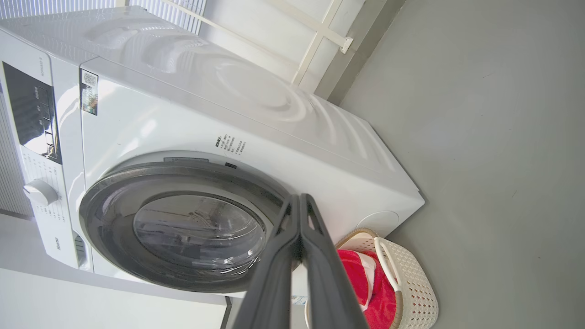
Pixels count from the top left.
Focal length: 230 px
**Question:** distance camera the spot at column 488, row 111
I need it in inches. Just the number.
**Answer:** 18.0

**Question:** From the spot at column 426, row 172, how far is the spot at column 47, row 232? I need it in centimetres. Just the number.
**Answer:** 91.4

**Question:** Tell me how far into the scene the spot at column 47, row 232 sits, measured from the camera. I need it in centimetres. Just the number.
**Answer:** 49.2

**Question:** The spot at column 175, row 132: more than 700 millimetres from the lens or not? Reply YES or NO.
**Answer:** NO

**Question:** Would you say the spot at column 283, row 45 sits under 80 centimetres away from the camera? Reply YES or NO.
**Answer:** NO

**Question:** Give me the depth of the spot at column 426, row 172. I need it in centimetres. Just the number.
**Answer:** 55.8

